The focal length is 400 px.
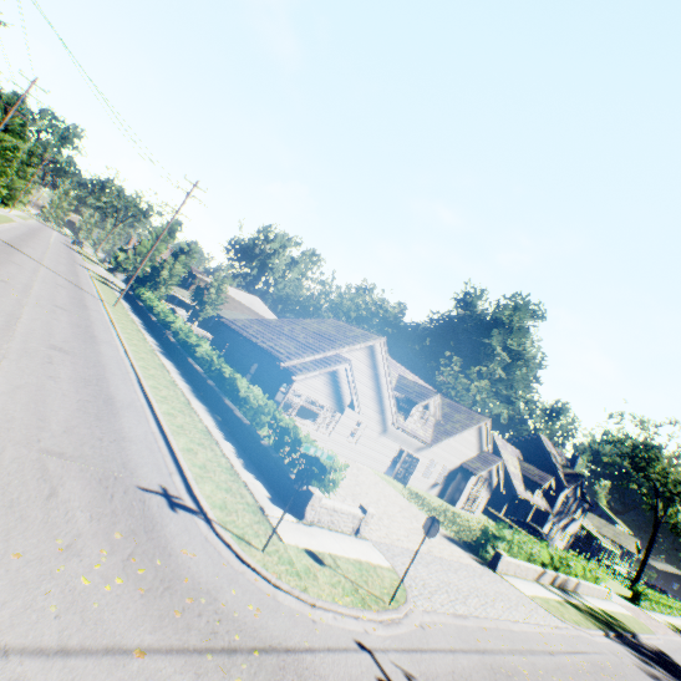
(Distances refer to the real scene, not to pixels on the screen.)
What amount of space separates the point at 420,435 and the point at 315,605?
2285 cm

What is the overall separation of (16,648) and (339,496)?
13.3m

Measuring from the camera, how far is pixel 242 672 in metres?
5.56

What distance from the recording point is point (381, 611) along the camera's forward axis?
9.22 metres

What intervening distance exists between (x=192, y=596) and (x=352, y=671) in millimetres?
3028

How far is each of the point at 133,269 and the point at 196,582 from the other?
7038 cm

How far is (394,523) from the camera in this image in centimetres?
1753

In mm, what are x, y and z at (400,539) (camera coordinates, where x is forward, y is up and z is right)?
(15787, -7772, 2330)

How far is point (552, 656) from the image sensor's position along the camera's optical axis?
13.0 metres

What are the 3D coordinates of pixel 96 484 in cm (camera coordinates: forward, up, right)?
(774, -279, -472)

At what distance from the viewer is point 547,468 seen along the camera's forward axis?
162ft

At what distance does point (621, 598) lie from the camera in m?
38.9

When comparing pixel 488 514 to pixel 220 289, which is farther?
pixel 220 289

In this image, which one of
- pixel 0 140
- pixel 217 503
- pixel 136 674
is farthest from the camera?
pixel 0 140

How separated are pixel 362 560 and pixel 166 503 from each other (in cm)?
587

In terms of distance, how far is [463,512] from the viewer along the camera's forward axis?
33410 mm

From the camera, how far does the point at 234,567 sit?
776 cm

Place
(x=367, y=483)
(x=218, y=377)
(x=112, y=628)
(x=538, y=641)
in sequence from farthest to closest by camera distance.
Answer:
(x=367, y=483), (x=218, y=377), (x=538, y=641), (x=112, y=628)

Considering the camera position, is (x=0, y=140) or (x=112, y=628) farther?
(x=0, y=140)

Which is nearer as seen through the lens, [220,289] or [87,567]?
[87,567]

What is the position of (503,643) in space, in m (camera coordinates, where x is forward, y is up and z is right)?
(11.81, -8.75, 4.72)

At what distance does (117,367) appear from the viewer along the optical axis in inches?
633

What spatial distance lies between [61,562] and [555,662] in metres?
14.5
